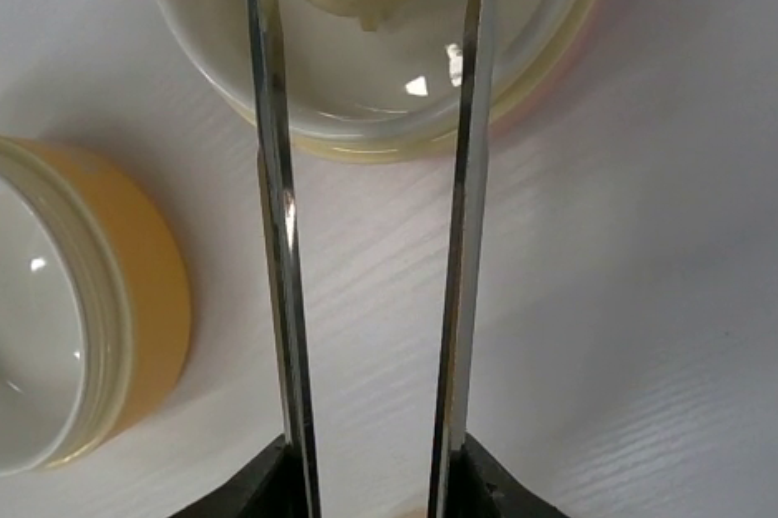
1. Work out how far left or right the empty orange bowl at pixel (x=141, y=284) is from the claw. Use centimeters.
left by 7.6 cm
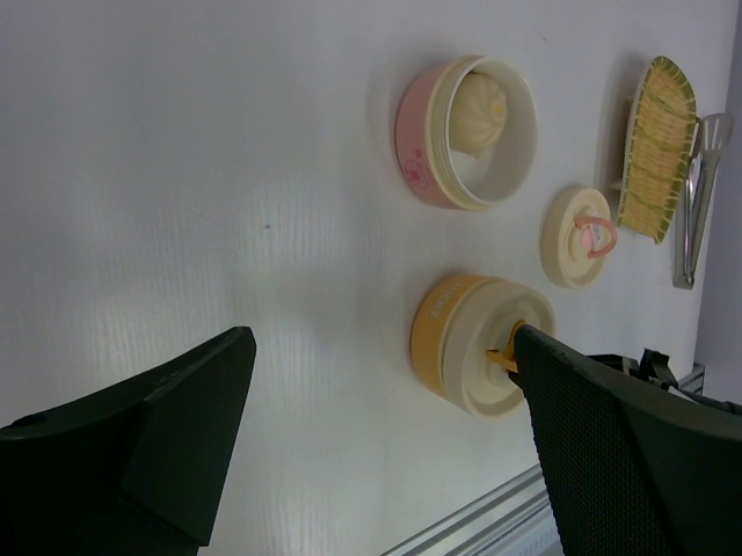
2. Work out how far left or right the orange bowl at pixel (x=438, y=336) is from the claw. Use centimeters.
right by 4.7 cm
